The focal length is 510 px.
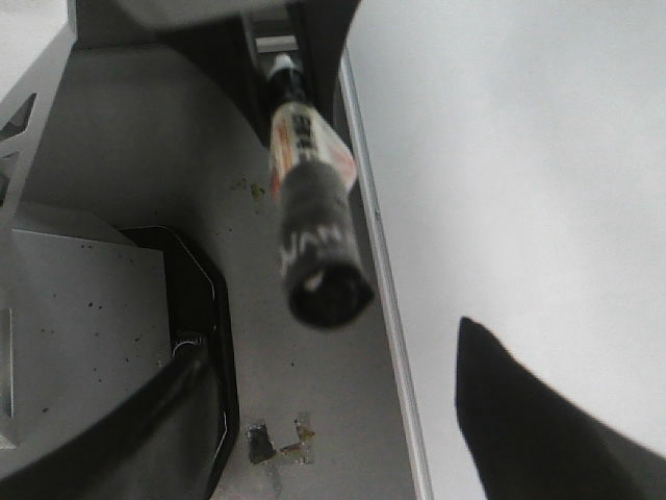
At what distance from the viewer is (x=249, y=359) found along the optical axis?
1054 millimetres

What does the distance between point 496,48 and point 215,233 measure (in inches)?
33.21

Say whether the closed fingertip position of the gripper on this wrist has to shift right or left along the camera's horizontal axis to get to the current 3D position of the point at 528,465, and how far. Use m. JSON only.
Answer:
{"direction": "right", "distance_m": 0.027}

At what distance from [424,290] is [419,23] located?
0.215 meters

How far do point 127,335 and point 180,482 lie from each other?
2.282ft

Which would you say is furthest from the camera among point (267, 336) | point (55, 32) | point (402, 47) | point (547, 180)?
point (267, 336)

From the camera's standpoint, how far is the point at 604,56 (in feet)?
1.001

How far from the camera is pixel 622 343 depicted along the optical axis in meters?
0.294

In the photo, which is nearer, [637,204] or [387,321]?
[637,204]

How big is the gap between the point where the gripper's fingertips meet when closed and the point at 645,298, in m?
0.241

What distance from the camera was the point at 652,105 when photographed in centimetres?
28.4

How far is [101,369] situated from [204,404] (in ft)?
2.061

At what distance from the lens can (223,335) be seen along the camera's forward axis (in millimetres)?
1015

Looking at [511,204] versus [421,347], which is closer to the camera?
[511,204]

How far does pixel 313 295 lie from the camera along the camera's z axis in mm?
113

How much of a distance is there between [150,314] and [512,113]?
646 mm

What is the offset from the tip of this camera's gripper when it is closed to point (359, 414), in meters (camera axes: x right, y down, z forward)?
(0.057, 0.325, 0.927)

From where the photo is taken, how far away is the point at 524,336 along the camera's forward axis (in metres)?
0.341

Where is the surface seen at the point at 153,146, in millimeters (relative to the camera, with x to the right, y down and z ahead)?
(-391, -203, 1142)

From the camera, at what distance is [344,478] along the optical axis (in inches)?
39.84

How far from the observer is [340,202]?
0.424ft

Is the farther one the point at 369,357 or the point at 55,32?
the point at 369,357

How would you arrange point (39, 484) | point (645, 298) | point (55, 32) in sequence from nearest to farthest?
point (39, 484)
point (645, 298)
point (55, 32)

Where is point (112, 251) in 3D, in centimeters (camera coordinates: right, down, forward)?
(-30.7, 1.9, 72.8)

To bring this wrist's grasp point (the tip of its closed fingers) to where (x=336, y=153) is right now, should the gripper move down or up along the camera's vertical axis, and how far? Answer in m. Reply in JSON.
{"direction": "up", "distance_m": 0.057}

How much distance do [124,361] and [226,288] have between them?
38.2 centimetres

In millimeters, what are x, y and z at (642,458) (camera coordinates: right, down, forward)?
(41, 29, 68)
